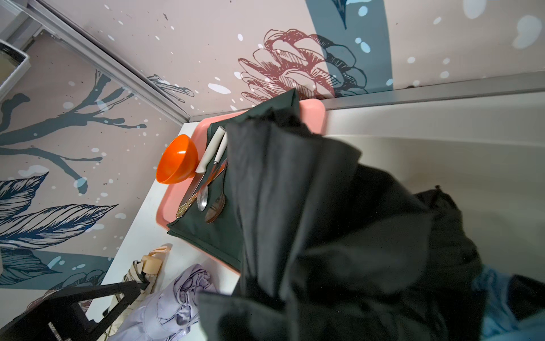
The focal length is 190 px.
What's the z-distance of the surface at (182, 72) from the camera (millimeters)? Answer: The z-distance from the camera to the surface at (182, 72) is 476 mm.
Checking: how far is the surface at (65, 176) from my camera right now (millimeters)? Answer: The distance from the camera to the surface at (65, 176) is 489 mm.
How distant is the surface at (171, 165) from the surface at (142, 11) (millimeters)? Answer: A string stretched from the surface at (142, 11) to the surface at (171, 165) would measure 283 mm.
between the surface at (406, 84) and the surface at (142, 11) which is further from camera Answer: Between the surface at (406, 84) and the surface at (142, 11), the one lying at greater depth is the surface at (142, 11).
